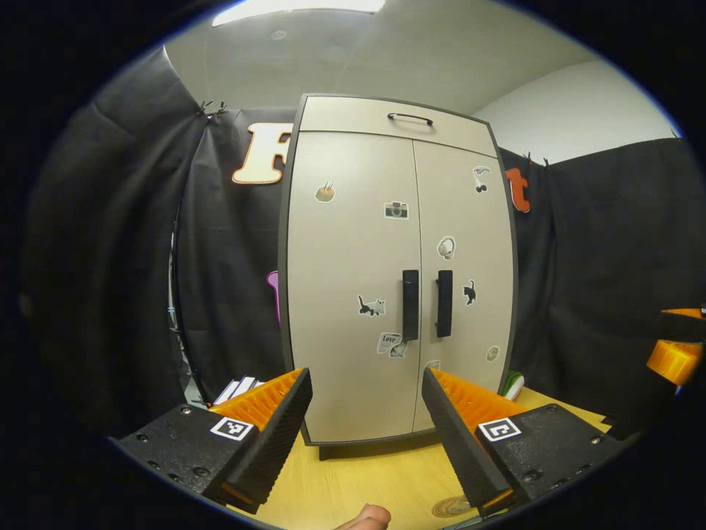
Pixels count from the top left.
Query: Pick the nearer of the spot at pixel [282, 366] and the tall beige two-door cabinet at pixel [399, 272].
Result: the tall beige two-door cabinet at pixel [399, 272]
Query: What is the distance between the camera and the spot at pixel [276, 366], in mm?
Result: That's 717 mm.
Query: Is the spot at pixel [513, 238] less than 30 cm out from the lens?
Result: nope
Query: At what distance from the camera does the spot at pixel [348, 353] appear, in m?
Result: About 0.400 m from the camera.
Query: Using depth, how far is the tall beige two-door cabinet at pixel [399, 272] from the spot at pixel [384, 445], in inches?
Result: Straight line: 22.7 in.
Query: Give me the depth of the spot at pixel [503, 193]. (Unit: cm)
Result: The camera is 44.9 cm from the spot at pixel [503, 193].
